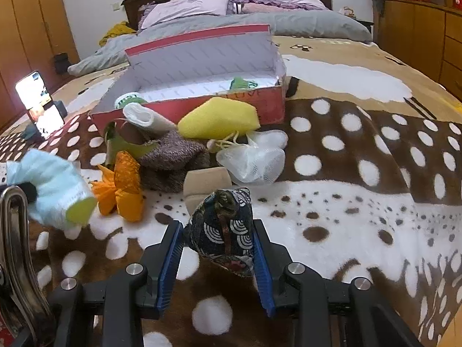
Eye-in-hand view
What distance separates the yellow sponge from the camera?
Answer: By my estimate, the yellow sponge is 191 mm from the camera.
How far off is the box at (179,72) from whoever took this picture?
Answer: In camera coordinates, the box at (179,72) has a depth of 398 mm.
Longest side of the yellow sponge — how long?
Answer: At full length, the yellow sponge measures close to 80 mm.
Work out how far the box at (179,72) is from the yellow sponge at (217,118).
Answer: The segment joining the box at (179,72) and the yellow sponge at (217,118) has a length of 260 mm.
